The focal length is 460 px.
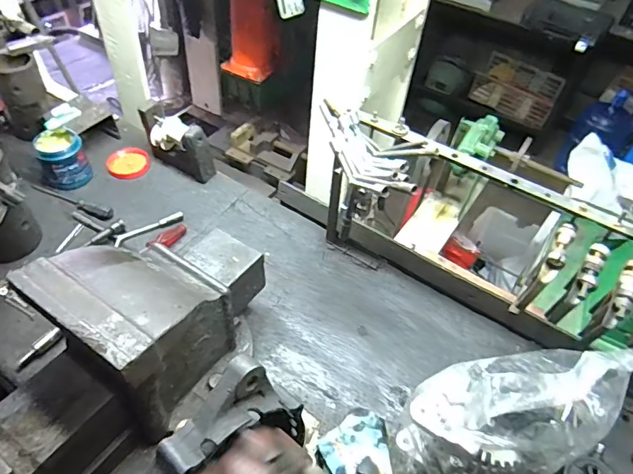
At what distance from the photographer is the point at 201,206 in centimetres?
100.5

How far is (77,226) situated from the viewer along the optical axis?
0.94 m

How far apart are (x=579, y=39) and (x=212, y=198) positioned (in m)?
2.02

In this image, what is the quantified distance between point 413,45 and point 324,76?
282 millimetres

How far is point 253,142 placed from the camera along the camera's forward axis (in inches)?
52.91

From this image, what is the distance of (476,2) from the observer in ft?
7.73

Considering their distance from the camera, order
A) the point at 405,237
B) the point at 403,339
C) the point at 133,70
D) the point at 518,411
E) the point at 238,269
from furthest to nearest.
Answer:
the point at 133,70, the point at 405,237, the point at 403,339, the point at 238,269, the point at 518,411

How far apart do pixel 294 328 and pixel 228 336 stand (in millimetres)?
152

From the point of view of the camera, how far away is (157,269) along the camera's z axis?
2.090 feet

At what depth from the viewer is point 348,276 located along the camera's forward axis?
35.90 inches

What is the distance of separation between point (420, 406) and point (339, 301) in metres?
0.33

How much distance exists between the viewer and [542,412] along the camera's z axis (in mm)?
498

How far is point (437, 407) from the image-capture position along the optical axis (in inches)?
21.67

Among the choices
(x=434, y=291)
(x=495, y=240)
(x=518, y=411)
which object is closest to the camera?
(x=518, y=411)

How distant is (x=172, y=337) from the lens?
0.54 meters

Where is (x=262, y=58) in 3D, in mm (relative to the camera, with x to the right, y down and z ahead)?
(-136, -450, 1160)

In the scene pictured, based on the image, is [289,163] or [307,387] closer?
[307,387]

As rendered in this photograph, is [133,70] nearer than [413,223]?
No

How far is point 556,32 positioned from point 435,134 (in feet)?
5.37

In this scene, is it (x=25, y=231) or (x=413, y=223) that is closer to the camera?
(x=25, y=231)

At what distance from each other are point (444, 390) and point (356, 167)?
0.34 m

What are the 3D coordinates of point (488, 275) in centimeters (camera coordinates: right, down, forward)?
(70.1, 15.7, 187.1)

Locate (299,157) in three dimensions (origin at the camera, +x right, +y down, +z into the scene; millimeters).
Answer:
(-49, -224, 1295)
